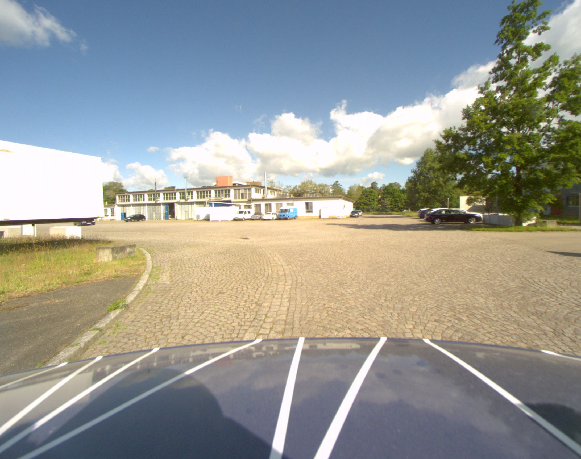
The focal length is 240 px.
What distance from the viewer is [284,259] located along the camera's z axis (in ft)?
29.0

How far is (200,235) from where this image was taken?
64.6 ft

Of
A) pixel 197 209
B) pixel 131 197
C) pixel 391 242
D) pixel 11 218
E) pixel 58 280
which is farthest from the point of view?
pixel 131 197

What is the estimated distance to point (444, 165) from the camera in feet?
48.6

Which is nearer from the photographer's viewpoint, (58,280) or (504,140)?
(58,280)

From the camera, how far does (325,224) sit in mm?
29366

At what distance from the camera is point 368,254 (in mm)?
8551

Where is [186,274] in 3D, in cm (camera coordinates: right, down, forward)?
(-291, 125, 702)

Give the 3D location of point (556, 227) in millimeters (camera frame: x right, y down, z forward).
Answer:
(16307, -153, 14061)

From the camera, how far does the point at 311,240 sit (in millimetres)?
13174

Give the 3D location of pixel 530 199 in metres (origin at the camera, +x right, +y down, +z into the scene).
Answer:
(14.20, -1.80, 13.56)

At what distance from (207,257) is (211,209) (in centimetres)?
3944

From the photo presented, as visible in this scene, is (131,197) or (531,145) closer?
(531,145)

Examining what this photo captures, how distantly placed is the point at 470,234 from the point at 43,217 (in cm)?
1907

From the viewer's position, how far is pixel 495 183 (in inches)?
566

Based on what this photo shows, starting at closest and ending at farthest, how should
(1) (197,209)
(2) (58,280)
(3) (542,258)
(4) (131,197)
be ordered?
(2) (58,280) < (3) (542,258) < (1) (197,209) < (4) (131,197)

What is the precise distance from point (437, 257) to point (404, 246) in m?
2.30

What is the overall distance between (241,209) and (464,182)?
3703 cm

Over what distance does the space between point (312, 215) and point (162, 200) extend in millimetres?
38394

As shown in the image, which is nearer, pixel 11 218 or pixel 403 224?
pixel 11 218

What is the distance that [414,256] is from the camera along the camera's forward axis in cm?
792

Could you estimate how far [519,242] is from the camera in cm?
990

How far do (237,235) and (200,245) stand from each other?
17.8 feet
